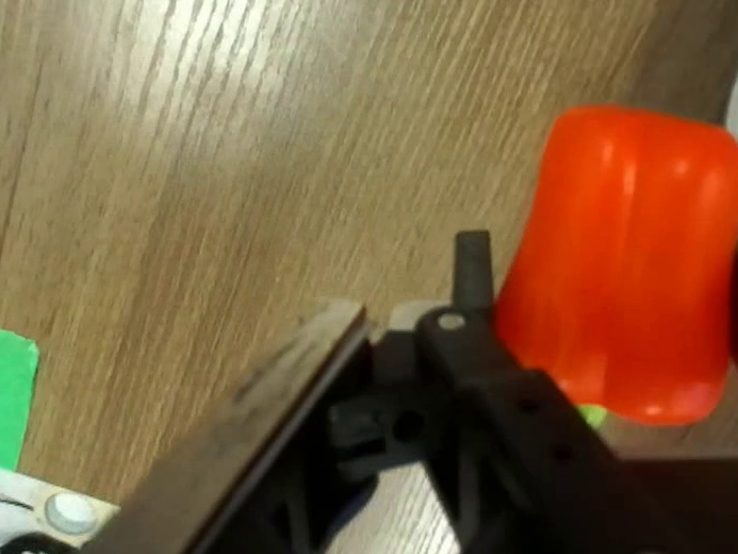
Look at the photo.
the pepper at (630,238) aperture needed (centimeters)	4
